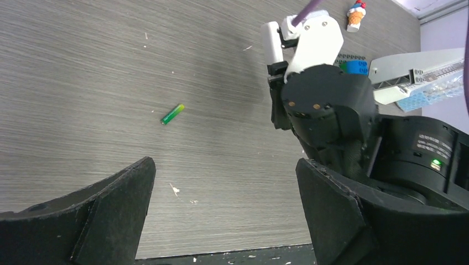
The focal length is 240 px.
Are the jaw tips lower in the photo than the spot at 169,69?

yes

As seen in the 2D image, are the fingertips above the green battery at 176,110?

no

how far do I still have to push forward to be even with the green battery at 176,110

18.9 cm

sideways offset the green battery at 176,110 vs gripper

8.8 cm to the left

